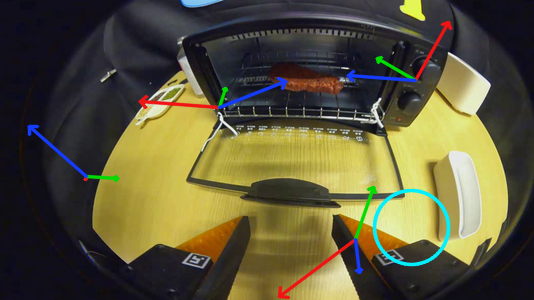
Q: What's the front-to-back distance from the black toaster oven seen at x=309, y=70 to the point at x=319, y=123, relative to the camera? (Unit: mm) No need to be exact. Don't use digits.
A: thirty-seven millimetres
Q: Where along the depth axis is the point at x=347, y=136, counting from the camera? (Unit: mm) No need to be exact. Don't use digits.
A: two hundred twenty-five millimetres
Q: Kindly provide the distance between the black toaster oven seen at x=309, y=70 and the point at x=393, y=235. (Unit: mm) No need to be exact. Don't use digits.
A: two hundred seventy-seven millimetres
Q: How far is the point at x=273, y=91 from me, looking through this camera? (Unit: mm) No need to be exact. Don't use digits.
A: three hundred one millimetres
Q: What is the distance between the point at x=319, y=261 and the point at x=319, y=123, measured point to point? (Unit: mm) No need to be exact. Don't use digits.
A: two hundred twenty-two millimetres
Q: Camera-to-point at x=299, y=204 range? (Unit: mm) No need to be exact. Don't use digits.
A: one hundred eighty-two millimetres
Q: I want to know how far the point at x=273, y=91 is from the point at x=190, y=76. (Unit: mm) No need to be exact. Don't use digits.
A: two hundred one millimetres
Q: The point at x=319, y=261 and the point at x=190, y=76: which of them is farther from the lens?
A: the point at x=190, y=76
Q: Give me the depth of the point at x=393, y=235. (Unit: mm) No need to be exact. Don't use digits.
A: one hundred twenty-nine millimetres
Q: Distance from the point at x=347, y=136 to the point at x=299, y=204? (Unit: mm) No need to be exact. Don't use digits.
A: one hundred thirty-one millimetres
